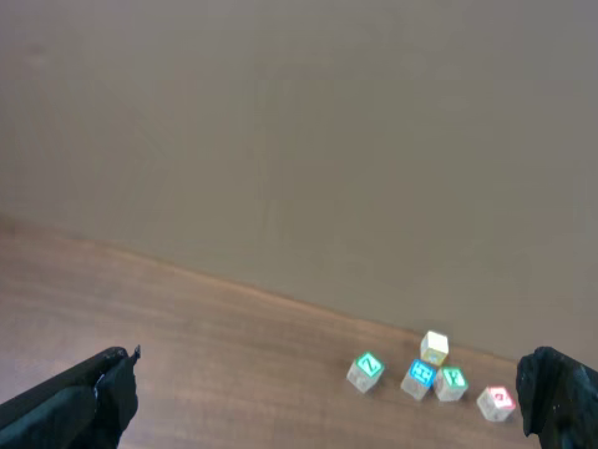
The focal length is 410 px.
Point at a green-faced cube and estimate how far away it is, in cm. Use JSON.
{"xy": [451, 386], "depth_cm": 50.7}
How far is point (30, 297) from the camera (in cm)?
47.7
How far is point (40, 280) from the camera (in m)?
0.50
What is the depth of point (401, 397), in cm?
50.6
